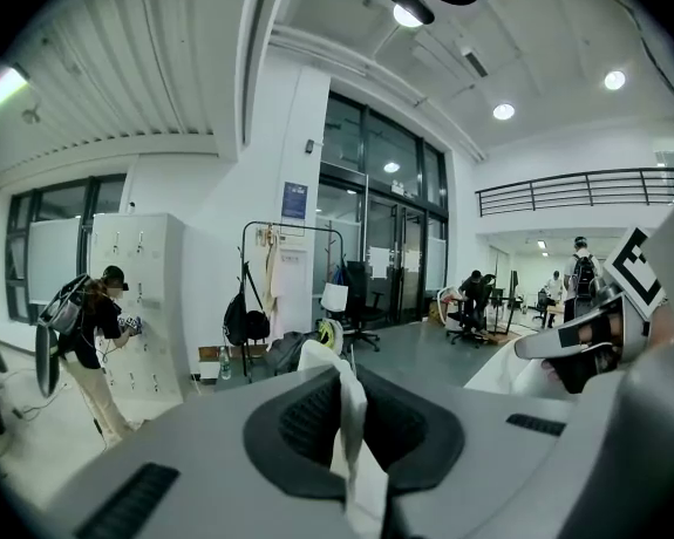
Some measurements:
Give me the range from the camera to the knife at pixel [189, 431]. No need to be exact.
no knife in this image
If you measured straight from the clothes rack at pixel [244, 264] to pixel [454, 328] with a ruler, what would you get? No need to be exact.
approximately 351 cm
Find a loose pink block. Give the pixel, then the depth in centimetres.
loose pink block not visible
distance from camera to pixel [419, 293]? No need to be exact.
approximately 367 cm
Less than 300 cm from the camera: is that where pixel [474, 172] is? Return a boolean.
false
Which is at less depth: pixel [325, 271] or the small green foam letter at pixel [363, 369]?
not in frame
